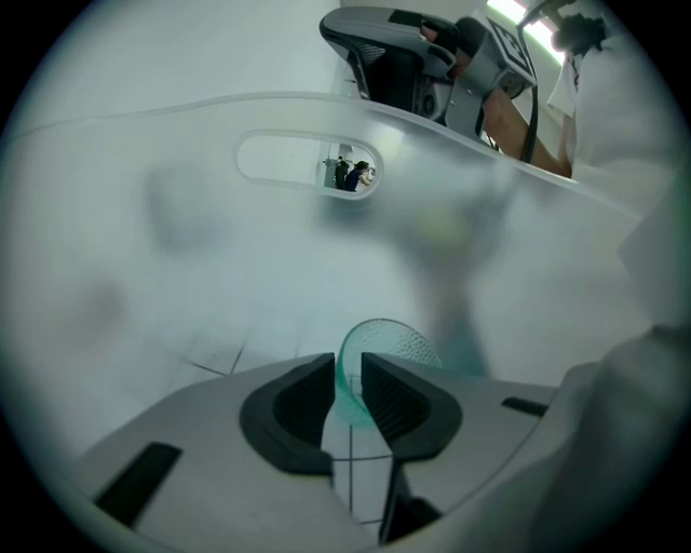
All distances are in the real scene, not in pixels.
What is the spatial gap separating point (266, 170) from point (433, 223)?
0.105 m

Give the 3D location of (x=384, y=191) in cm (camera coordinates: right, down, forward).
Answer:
(2.2, -4.8, 8.4)

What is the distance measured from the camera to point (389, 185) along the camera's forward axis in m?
0.081

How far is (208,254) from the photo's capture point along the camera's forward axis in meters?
0.107

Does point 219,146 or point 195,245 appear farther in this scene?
point 195,245

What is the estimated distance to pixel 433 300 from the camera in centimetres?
11.5

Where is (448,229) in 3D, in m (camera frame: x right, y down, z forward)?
(0.064, -0.030, 0.090)

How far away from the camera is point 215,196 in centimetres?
8.5

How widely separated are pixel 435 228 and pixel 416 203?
0.067 feet

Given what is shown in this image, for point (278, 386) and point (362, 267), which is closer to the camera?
point (278, 386)

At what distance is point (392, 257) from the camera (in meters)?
0.103

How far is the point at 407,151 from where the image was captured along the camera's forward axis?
0.230 feet

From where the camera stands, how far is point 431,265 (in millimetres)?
103

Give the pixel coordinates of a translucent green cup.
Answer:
(391, 345)

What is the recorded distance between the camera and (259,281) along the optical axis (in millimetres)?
117

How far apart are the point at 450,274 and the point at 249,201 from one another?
14.5 centimetres

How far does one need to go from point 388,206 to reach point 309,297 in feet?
0.275
